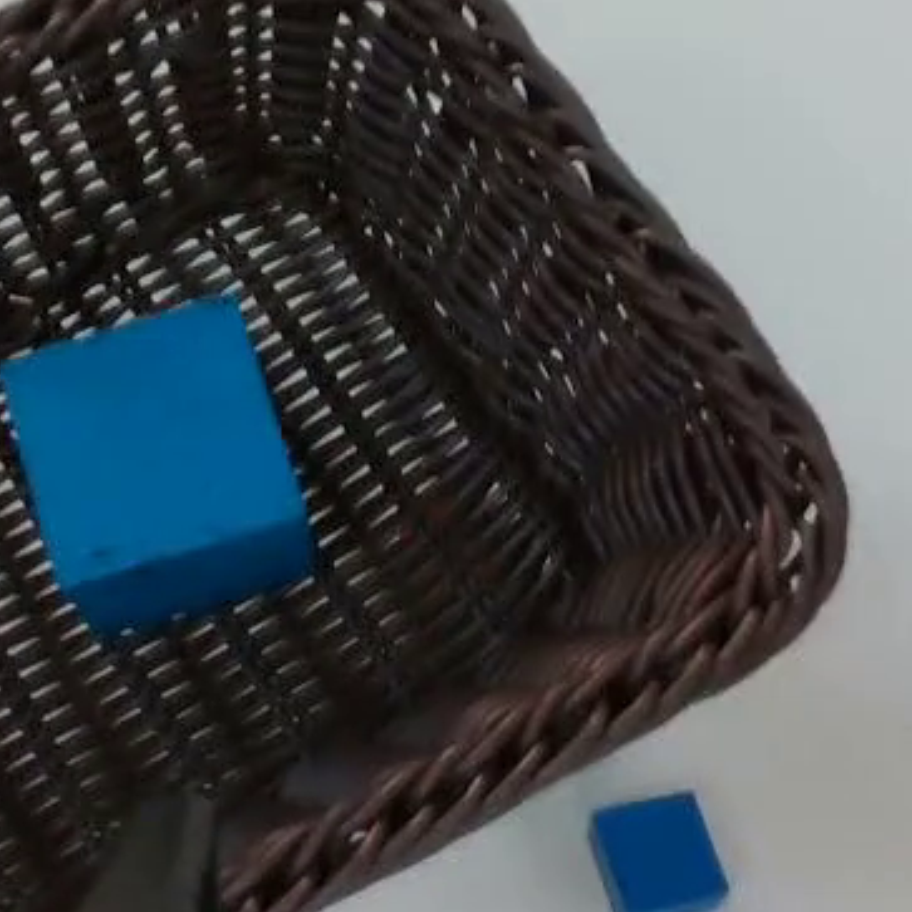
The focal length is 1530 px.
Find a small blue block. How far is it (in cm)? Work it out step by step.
Position in the image: (662, 873)
Edges: (604, 876), (711, 840)
Size in the image = sqrt((711 - 604)^2 + (876 - 840)^2) = 113 px
True size ≈ 3.1 cm
Distance = focal length * true size / size in the image = 1530 * 3.1 / 113 = 42.0 cm
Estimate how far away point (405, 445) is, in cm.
48.7
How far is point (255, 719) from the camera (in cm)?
46.3
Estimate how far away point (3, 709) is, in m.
0.47
